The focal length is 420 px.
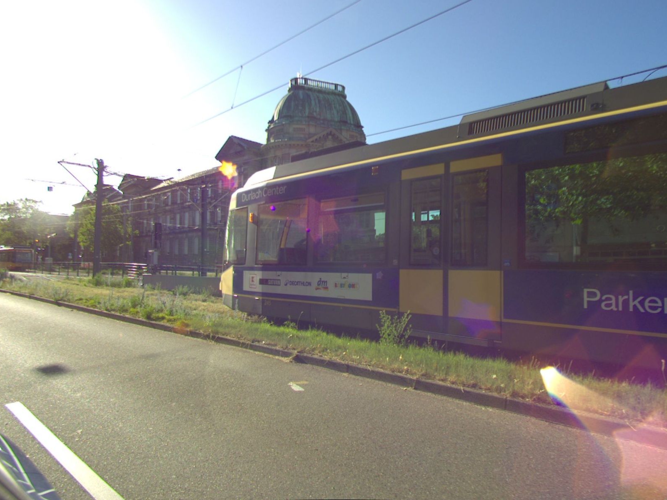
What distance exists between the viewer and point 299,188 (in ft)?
25.6

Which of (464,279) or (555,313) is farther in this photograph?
(464,279)

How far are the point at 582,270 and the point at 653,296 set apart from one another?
68 cm

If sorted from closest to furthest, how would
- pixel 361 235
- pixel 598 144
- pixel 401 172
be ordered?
pixel 598 144
pixel 401 172
pixel 361 235

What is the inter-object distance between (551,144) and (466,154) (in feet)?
3.50

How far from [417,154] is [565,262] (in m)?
2.52

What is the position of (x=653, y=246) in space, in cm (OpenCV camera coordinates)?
(324, -4, 413)

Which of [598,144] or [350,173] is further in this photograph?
[350,173]

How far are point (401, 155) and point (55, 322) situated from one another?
871 cm

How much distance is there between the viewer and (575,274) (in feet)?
15.1

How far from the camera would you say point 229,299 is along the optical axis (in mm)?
9324

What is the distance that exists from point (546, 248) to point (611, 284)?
0.75 metres

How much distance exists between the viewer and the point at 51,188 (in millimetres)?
26855

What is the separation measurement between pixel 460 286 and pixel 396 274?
40.2 inches

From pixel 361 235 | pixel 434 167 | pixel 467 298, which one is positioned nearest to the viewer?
pixel 467 298

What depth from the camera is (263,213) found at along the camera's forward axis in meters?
11.2

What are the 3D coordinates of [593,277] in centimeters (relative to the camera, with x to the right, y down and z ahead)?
(286, 29, 450)

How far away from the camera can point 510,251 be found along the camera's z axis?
16.8 ft

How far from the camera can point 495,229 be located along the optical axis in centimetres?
533

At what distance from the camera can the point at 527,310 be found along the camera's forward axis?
16.2 feet

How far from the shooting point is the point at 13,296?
16686 millimetres

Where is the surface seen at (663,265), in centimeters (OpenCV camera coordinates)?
(331, 15, 410)

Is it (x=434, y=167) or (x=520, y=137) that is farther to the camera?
(x=434, y=167)
